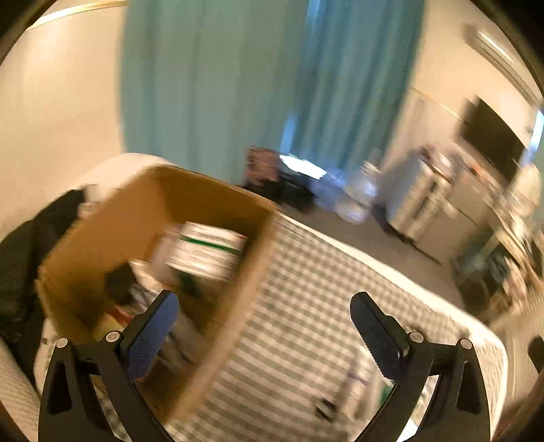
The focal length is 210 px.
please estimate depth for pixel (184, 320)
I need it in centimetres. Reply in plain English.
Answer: It's 26.5 centimetres away.
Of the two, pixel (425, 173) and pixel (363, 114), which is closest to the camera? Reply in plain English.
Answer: That's pixel (425, 173).
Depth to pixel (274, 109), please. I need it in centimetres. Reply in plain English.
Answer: It's about 150.2 centimetres away.
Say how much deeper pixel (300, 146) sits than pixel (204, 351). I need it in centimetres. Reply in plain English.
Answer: Around 181.8 centimetres deeper.
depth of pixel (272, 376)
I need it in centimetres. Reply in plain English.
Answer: Maybe 24.2 centimetres.
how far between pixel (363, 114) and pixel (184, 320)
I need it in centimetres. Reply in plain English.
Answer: Just about 195.5 centimetres.
